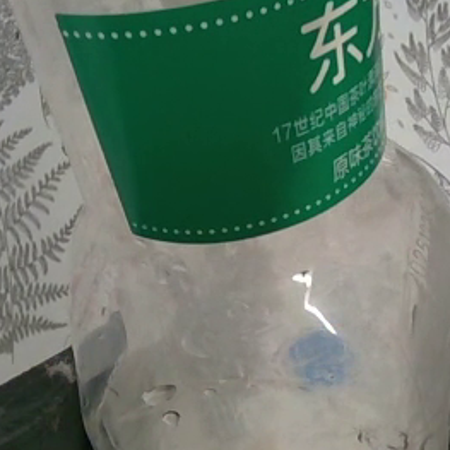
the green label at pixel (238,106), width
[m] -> 0.030 m
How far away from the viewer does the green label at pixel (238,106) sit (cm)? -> 6.4 cm
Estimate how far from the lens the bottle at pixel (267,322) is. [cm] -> 7.9 cm
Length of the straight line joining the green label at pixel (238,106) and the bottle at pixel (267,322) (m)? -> 0.027 m
